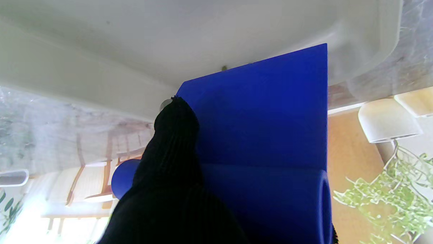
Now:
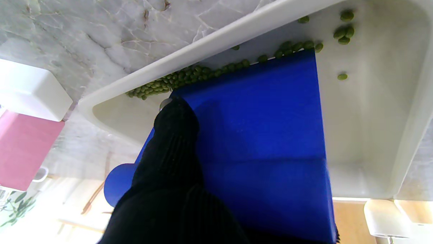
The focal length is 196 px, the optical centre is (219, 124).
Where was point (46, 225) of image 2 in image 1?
[37, 224]
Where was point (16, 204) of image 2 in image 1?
[7, 212]
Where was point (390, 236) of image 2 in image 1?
[393, 138]
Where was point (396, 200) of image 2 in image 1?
[396, 96]
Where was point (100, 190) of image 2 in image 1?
[79, 176]
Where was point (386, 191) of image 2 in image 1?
[375, 49]
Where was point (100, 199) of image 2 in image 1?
[81, 185]
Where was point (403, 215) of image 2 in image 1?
[407, 110]
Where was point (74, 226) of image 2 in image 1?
[62, 218]
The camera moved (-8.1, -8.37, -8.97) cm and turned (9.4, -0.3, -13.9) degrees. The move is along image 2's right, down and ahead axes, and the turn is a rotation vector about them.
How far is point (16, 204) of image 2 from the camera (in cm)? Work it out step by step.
Same point in image 1: (7, 212)
Lens distortion: too large to triangulate
Estimated depth ≈ 86.8 cm
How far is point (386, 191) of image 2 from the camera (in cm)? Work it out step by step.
Same point in image 1: (375, 49)
Lens distortion: small
Without the rotation = (375, 49) rotated by (-9.4, 0.3, 13.9) degrees = (381, 121)
Shift in y = 121 - 191 = -70 px
Pixels from centre = 121 - 124 = -3 px
Depth = (focal length * move down - pixels from centre * move ahead) / shift = (196 * (-8.37) - (-3) * (-8.97)) / (-70) = (-1640.52 - 26.91) / (-70) = -1667.43 / (-70) = 23.8 cm
